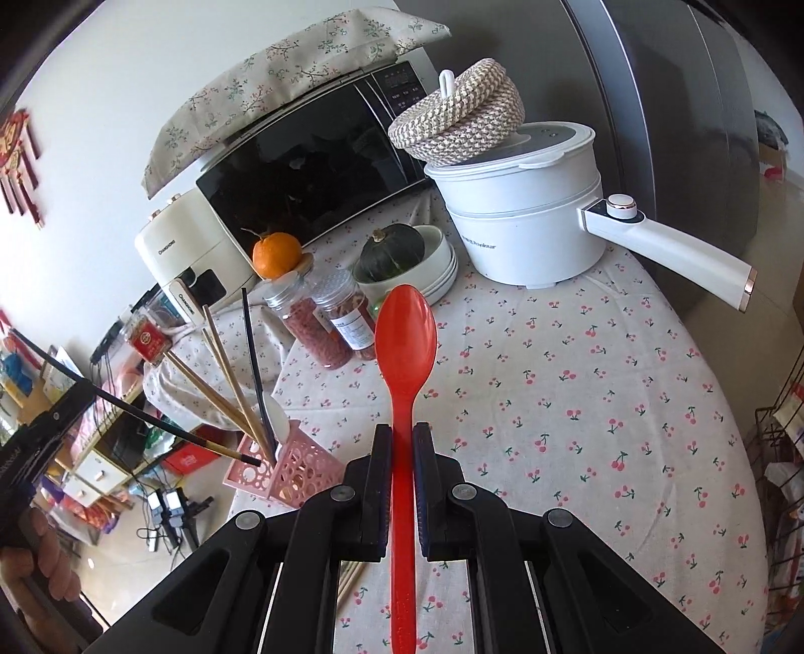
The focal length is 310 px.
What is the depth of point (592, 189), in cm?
27.3
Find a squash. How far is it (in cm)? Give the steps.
Pixel: (395, 248)
Edge pixels: (358, 262), (423, 240)
Size in pixels = sqrt((423 - 358)^2 + (262 - 240)^2) = 69 px
Actual size ≈ 10.1 cm
Depth = focal length * actual size / size in pixels = 310 * 10.1 / 69 = 45.4 cm
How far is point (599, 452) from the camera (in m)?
0.218
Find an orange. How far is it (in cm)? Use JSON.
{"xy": [275, 255], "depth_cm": 42.6}
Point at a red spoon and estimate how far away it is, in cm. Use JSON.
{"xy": [406, 339], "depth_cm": 12.9}
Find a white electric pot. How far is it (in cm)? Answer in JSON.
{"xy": [531, 214], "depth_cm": 29.3}
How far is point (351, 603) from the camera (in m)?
0.211
